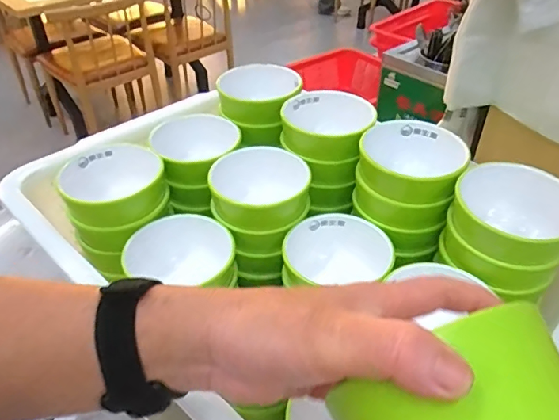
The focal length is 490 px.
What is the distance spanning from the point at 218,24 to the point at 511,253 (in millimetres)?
2584

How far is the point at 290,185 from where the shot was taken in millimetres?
569

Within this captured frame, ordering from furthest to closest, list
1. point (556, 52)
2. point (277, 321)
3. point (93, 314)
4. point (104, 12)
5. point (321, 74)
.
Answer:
point (104, 12) > point (321, 74) > point (556, 52) > point (93, 314) > point (277, 321)

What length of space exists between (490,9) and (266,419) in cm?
44.7

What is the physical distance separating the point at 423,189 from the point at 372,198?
5.3cm

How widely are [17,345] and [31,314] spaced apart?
1.5 cm

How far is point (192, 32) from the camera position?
243.8 centimetres

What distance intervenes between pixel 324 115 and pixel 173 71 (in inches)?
82.85

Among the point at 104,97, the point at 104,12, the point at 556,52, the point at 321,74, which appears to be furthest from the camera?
the point at 104,97

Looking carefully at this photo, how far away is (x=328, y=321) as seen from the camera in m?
0.20

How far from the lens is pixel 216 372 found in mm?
233

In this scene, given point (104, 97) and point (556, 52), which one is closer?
point (556, 52)

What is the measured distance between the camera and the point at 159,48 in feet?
7.79

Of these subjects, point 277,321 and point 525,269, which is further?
point 525,269

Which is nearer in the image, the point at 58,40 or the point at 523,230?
the point at 523,230

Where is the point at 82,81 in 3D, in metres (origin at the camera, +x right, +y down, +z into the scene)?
(-0.906, -0.593, 2.234)

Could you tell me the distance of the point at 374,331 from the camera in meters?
0.19

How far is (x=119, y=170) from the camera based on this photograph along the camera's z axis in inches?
23.10

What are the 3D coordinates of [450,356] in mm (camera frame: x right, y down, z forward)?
(63, 54, 179)

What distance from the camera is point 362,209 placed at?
51.9 cm

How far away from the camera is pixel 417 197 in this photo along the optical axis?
0.48 m

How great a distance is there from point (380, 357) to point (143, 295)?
11.9 cm

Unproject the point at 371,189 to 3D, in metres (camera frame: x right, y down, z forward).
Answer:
(0.096, -0.022, 0.503)
